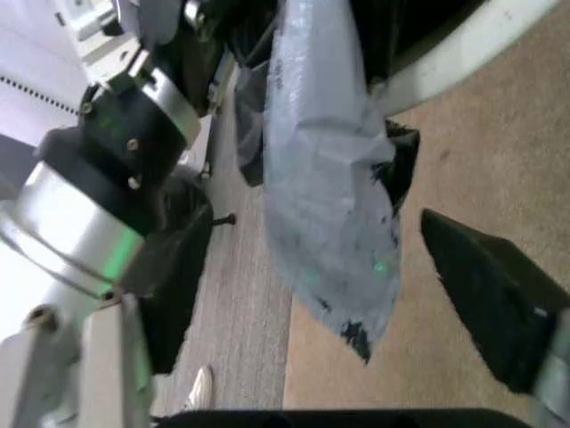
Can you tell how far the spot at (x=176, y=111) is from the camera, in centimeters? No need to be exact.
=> Approximately 15 centimeters
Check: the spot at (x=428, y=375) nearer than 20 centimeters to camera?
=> No
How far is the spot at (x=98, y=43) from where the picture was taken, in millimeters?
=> Approximately 156 millimeters
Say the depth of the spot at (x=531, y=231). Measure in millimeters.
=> Approximately 372 millimeters
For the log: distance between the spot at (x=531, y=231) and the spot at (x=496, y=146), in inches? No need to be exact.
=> Approximately 4 inches
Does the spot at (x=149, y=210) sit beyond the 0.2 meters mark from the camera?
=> No
